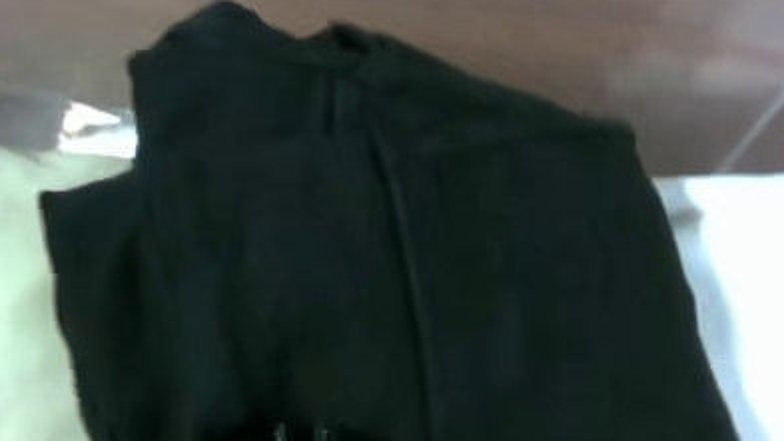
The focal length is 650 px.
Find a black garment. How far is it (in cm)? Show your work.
Position in the image: (378, 310)
Edge pixels: (58, 290), (687, 290)
Size in the image = 687 - 58 = 629 px
Real size ~ 11.6 cm
Depth = focal length * real size / size in the image = 650 * 11.6 / 629 = 12.0 cm
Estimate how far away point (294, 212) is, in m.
0.12
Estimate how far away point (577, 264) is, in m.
0.12
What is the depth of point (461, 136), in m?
0.13
